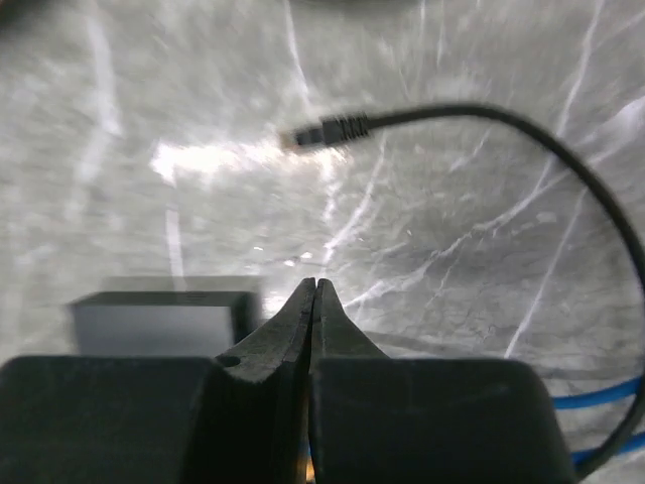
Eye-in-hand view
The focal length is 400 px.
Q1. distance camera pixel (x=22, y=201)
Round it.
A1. 10 in

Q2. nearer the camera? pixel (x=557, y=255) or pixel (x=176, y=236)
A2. Pixel (x=557, y=255)

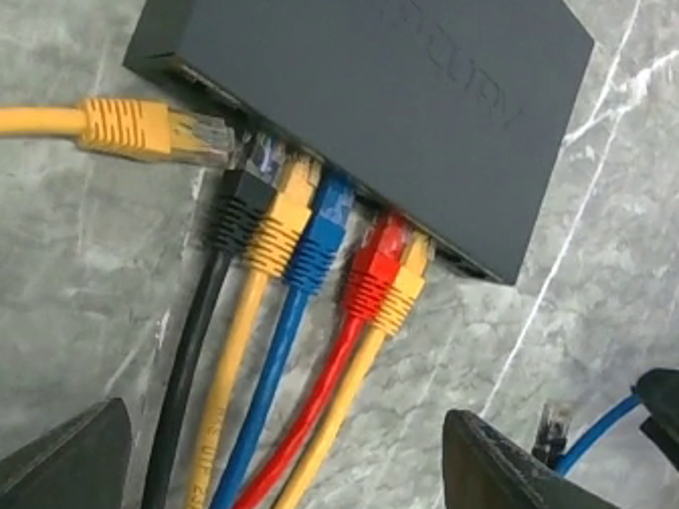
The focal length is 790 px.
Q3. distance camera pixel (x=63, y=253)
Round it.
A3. 8 in

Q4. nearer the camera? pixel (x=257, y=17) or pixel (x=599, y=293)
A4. Pixel (x=257, y=17)

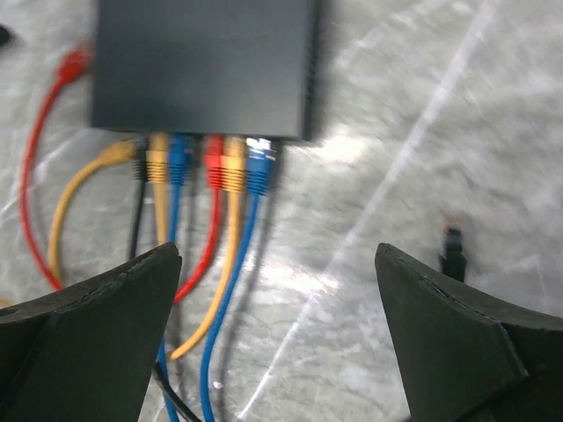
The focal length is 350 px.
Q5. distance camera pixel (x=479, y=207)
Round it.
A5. 7 in

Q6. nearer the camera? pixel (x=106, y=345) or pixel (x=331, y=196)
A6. Pixel (x=106, y=345)

